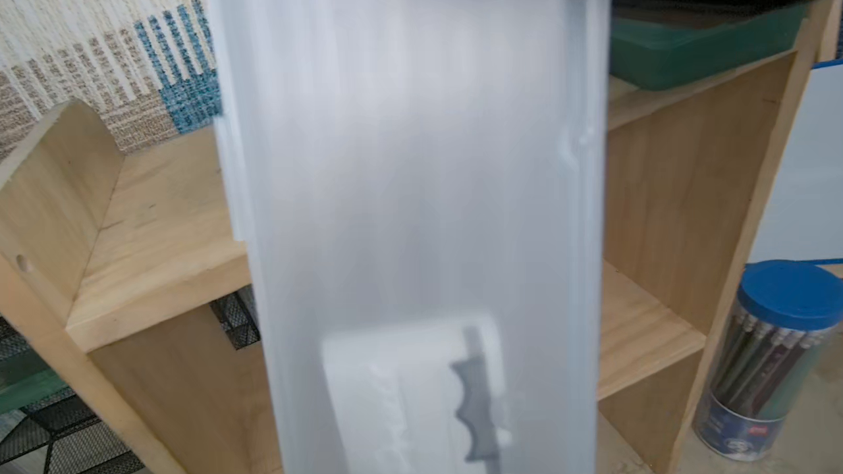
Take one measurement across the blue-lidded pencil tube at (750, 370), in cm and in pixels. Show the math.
Real size: about 20.8 cm
Opposite edges: (709, 446), (810, 264)
Apparent size = sqrt((810 - 709)^2 + (446 - 264)^2) = 208 px
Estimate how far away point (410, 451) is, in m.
0.096
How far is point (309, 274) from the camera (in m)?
0.094
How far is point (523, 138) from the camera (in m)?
0.085
